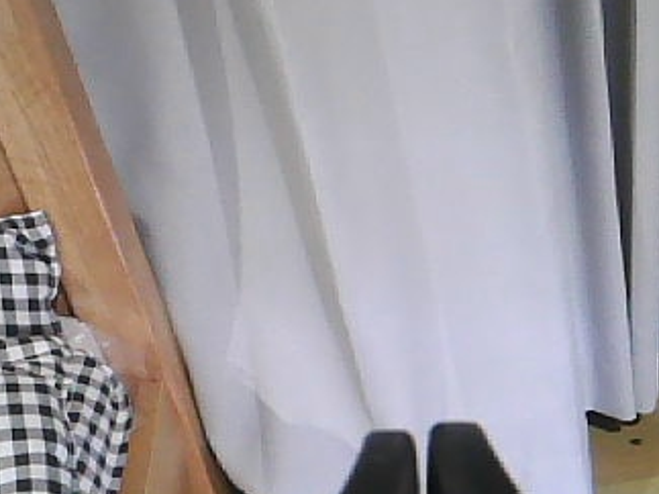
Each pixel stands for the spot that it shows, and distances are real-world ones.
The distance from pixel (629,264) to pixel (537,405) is 0.222 metres.
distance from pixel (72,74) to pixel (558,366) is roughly 0.565 metres
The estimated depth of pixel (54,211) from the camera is 0.867 metres.
